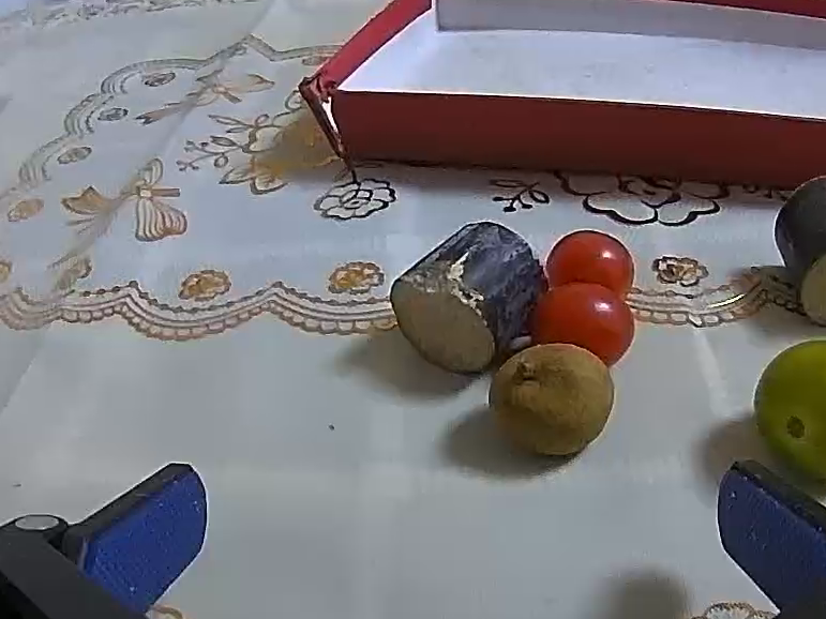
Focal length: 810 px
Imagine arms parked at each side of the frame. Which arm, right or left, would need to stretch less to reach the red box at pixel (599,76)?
right
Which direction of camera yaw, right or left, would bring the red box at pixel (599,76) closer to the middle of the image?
right
